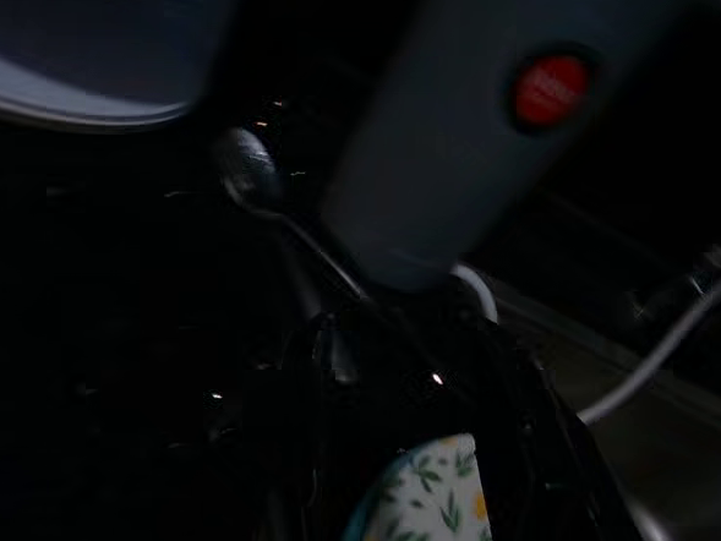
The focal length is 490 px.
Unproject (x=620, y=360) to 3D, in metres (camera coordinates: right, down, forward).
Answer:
(0.267, 0.092, 0.495)

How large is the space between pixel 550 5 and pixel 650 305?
0.416 meters

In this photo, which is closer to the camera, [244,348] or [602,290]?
[244,348]

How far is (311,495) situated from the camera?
0.224 ft

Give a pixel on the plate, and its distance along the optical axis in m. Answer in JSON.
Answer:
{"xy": [441, 517], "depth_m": 0.235}

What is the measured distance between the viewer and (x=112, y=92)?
0.954ft

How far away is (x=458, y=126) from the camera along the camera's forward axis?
0.252 meters

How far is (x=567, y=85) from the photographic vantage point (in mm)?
232

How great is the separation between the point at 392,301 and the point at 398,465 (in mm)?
128

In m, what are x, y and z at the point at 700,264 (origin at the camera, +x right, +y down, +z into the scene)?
(0.350, -0.006, 0.494)

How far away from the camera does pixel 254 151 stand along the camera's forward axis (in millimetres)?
318

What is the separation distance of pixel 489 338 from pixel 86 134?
28.5 cm

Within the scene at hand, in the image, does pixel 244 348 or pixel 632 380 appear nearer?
pixel 244 348

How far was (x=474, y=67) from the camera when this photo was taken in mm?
233

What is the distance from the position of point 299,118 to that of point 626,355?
1.323 ft

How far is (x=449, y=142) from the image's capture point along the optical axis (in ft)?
0.847

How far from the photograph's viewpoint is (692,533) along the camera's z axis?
601mm

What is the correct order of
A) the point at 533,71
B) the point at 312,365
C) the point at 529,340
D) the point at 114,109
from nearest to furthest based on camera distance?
the point at 312,365 → the point at 533,71 → the point at 114,109 → the point at 529,340
